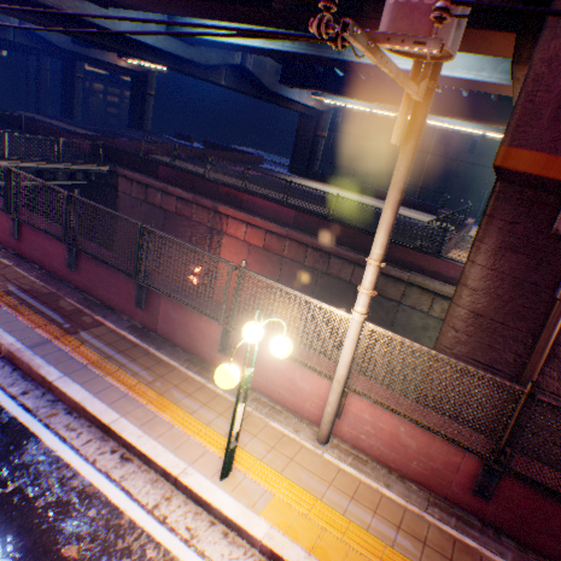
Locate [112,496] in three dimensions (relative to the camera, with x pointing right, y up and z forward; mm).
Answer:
(-2074, -2697, 5226)

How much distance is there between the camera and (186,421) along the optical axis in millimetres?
6289

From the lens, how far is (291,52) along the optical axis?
16.9 meters

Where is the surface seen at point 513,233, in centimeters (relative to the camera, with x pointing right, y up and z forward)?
(365, 74, 569)

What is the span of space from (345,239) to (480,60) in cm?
853

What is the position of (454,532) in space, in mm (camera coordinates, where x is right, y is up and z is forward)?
(2392, -3422, 5260)

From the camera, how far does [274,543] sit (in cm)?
476

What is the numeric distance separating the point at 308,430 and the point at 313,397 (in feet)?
1.72

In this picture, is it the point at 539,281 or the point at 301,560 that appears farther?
the point at 539,281

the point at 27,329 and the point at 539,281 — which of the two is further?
the point at 27,329

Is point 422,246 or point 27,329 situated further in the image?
point 422,246

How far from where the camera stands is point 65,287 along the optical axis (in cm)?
939

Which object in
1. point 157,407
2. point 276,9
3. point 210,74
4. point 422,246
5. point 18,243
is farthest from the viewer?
point 210,74

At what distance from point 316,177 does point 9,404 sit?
3775 cm

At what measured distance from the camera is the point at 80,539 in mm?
4701

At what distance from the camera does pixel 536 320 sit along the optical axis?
5794mm

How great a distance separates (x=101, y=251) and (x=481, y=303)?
7484 mm

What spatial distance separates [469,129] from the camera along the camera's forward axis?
93.5ft

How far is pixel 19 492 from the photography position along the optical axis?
5093 millimetres

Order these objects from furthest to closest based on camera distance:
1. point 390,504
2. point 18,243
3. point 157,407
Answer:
point 18,243 > point 157,407 > point 390,504

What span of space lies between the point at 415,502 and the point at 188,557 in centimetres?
312

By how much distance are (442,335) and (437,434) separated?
1.97m

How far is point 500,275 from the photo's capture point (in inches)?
233
